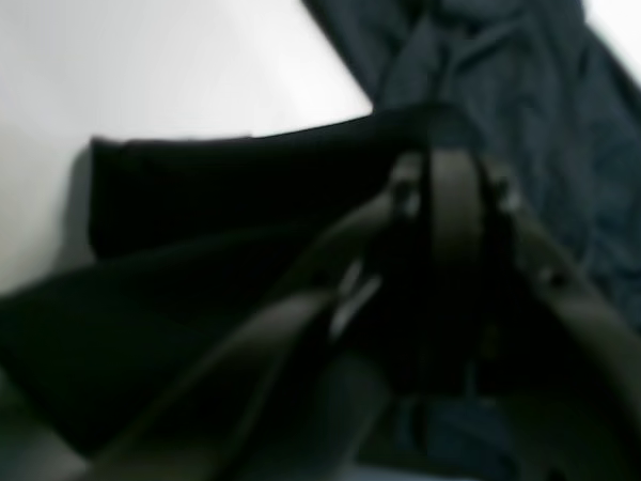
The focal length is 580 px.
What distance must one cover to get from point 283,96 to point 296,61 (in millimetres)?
26

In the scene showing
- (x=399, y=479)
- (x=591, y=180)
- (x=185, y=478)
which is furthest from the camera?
(x=591, y=180)

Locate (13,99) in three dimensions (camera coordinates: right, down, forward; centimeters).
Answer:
(-12.5, -5.9, 27.0)

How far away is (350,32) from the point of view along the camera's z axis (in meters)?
0.354

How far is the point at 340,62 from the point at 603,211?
0.739ft

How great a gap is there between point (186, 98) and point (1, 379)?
14.4cm

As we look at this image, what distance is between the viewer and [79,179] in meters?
0.270

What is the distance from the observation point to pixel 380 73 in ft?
1.164

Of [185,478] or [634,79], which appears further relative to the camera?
[634,79]

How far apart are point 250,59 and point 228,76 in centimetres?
1.8

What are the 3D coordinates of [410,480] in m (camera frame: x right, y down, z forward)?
(0.045, 0.117, 0.284)

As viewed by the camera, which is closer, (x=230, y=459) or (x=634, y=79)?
(x=230, y=459)

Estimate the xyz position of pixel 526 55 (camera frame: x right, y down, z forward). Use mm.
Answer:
(156, -141, 417)

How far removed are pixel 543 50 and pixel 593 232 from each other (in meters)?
0.149

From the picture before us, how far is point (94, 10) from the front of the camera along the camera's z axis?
0.972ft

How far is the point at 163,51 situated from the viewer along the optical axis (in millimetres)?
304

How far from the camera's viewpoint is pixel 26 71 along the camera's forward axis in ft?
0.903

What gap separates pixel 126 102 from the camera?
0.288m

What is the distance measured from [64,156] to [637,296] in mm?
374

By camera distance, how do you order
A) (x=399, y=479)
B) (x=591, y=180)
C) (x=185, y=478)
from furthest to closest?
1. (x=591, y=180)
2. (x=399, y=479)
3. (x=185, y=478)

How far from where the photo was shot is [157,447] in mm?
61

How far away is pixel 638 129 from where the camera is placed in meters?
0.454

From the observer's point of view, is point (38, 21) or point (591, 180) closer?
point (38, 21)
